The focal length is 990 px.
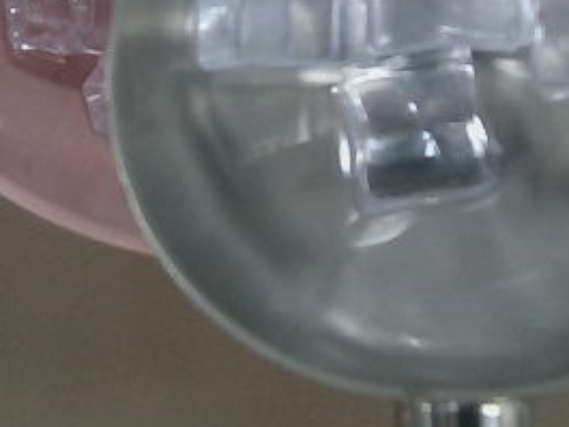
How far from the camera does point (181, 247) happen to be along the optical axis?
15.6 centimetres

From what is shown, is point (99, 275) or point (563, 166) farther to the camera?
point (99, 275)

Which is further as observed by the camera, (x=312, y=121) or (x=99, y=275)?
(x=99, y=275)

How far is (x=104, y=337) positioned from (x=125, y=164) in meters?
0.159

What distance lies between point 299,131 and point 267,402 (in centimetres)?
15.9

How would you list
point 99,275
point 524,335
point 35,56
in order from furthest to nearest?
point 99,275
point 35,56
point 524,335

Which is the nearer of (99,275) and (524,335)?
(524,335)

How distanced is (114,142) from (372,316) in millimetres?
49

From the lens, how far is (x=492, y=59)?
15.7 cm

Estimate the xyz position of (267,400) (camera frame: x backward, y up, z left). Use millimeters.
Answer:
(-303, -56, 5)

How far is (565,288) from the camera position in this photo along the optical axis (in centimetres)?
14.9

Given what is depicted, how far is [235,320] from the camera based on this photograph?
151 mm

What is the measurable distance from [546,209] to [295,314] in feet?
0.141

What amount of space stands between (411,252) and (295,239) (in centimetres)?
1.9

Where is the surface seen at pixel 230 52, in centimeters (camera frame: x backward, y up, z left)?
(-16.3, 2.6, 0.9)

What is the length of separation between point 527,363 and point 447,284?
0.018 m

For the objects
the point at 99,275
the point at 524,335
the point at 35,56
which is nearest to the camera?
the point at 524,335

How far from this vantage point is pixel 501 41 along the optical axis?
0.156m

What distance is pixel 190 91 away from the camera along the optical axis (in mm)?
163

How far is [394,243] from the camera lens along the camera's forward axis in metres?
0.157

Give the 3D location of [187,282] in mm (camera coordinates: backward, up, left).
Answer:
(-153, -10, 15)

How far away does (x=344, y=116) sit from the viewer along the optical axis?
160mm

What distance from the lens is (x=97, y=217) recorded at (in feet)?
0.792
